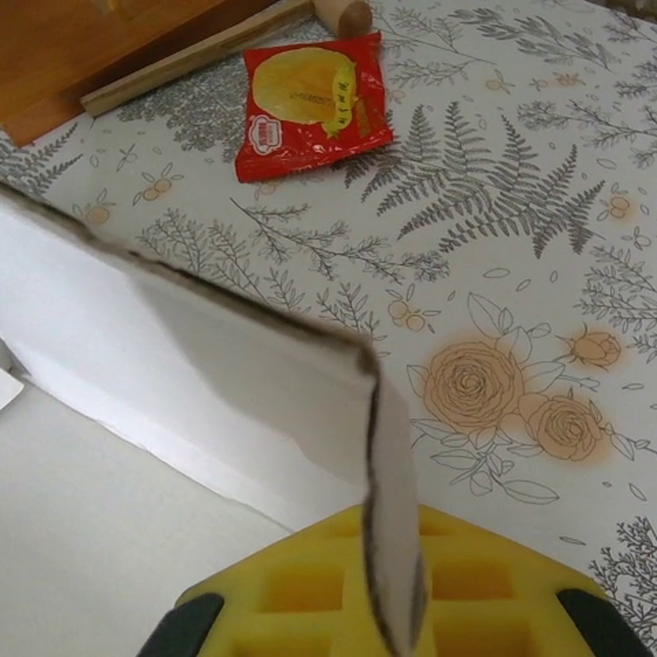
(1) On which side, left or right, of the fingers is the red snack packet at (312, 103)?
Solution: left
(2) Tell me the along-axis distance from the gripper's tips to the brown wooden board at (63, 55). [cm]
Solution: 29.1
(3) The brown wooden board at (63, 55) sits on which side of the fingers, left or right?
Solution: left
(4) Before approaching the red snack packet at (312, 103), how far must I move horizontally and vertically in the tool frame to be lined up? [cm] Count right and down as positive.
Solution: (-3.7, -6.0)
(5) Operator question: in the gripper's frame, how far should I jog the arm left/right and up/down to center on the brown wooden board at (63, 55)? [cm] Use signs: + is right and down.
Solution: (-19.1, -8.6)
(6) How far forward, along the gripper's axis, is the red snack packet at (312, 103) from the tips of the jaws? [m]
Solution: 0.248
